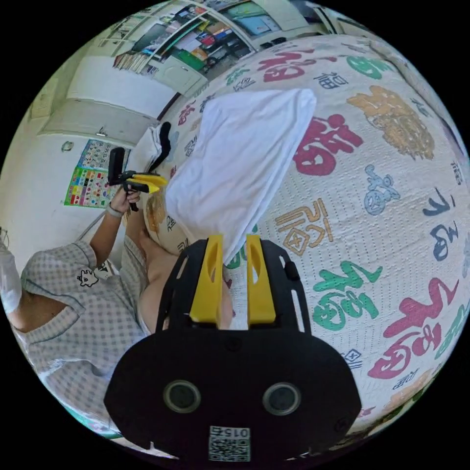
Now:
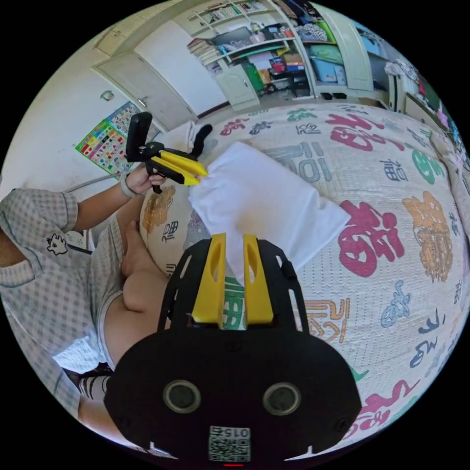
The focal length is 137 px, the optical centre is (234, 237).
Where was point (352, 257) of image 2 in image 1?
[309, 164]
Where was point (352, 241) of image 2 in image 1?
[304, 151]
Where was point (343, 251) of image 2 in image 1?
[298, 162]
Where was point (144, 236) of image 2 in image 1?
[155, 237]
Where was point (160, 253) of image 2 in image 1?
[170, 242]
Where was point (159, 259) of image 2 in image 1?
[172, 244]
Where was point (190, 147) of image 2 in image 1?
[159, 149]
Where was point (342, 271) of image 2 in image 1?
[303, 178]
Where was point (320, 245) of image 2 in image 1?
[277, 167]
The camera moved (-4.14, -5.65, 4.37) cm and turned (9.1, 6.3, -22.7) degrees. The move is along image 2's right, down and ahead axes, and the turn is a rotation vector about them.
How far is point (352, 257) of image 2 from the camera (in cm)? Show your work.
In image 1: (309, 164)
Lens distortion: too large to triangulate
Estimated depth ≈ 13.8 cm
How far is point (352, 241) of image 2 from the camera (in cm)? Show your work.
In image 1: (304, 151)
Lens distortion: too large to triangulate
Estimated depth ≈ 14.4 cm
